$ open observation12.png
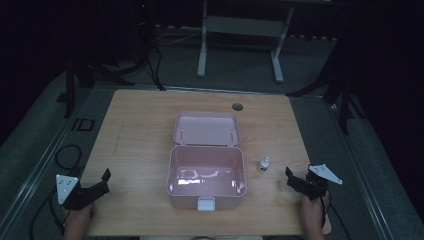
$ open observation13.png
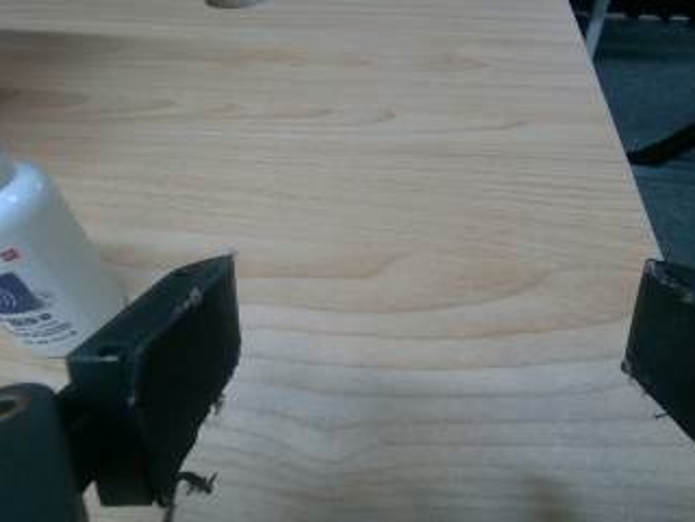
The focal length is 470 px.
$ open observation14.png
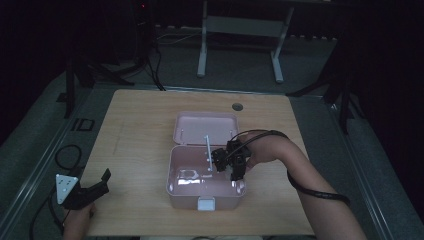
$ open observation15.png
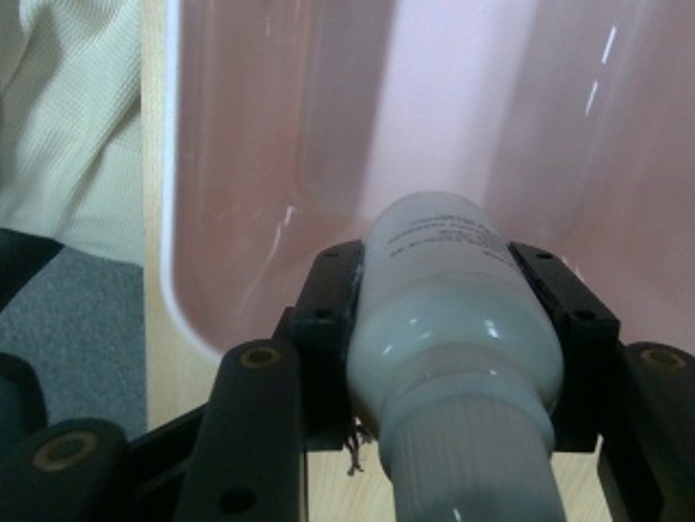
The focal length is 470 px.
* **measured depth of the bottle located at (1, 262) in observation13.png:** 0.117 metres.
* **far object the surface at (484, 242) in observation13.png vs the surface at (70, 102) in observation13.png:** The surface at (70, 102) in observation13.png.
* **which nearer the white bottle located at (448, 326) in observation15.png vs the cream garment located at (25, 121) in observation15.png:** The white bottle.
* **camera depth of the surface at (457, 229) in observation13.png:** 0.177 metres.
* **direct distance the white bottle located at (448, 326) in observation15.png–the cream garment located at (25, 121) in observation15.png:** 0.286 metres.
